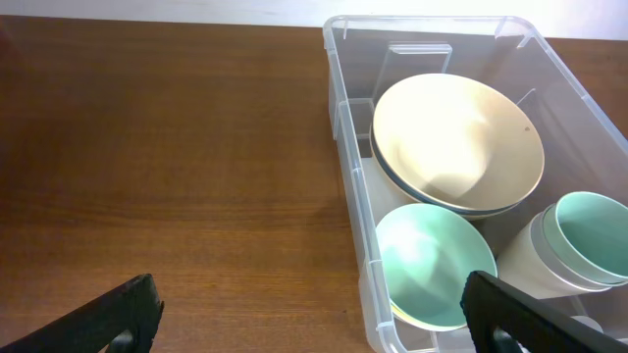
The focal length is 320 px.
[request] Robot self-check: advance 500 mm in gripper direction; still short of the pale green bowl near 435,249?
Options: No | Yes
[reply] No
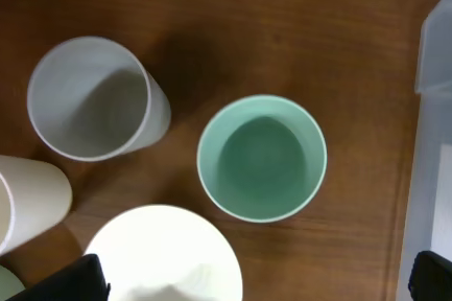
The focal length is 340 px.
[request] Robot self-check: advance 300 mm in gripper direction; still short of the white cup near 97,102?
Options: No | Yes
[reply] No
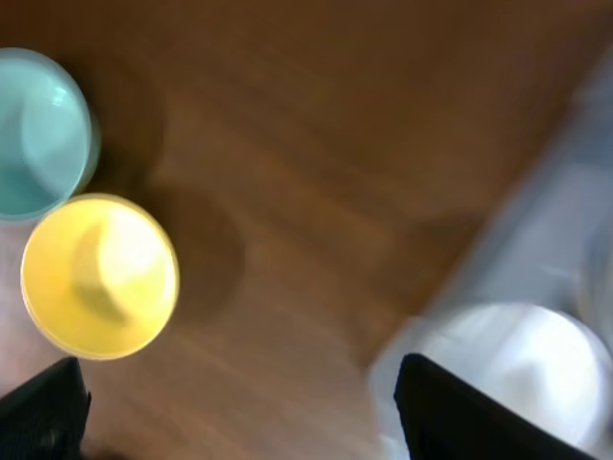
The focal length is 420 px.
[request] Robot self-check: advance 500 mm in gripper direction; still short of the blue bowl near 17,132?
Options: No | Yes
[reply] No
